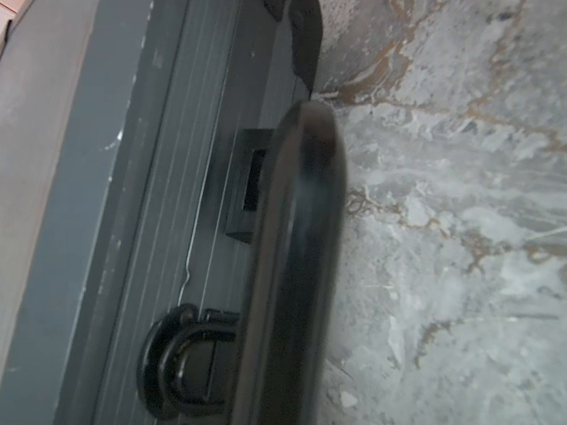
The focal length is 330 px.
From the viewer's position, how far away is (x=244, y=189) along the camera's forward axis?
0.110 m

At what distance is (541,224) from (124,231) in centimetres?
11.2

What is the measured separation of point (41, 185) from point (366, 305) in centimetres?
10.8

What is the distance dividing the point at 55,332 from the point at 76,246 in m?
0.018

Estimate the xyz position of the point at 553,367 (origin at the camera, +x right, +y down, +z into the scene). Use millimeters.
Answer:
(68, 38, 94)

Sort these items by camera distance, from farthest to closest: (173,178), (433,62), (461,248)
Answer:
(433,62)
(461,248)
(173,178)

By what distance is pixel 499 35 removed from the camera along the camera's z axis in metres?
0.126

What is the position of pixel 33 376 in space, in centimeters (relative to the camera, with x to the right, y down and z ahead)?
(-5.4, 3.3, 6.2)

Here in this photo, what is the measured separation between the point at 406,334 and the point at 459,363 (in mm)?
16

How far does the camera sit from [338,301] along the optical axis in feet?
0.427

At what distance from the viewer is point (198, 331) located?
0.287 feet

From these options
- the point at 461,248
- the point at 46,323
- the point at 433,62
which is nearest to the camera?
the point at 46,323

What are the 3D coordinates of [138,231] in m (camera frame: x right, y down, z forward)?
(-0.036, 0.004, 0.078)

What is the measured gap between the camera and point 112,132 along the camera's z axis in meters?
0.076

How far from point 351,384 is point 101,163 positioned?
106mm

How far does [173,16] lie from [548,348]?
0.128 m

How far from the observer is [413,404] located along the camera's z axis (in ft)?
0.352

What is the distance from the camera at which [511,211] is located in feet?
0.358

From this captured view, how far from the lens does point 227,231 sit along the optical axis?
0.101 metres

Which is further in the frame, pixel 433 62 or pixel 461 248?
pixel 433 62

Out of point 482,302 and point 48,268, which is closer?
point 48,268

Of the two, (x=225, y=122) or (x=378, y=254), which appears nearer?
(x=225, y=122)

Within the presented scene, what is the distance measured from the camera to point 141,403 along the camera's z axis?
0.083 meters
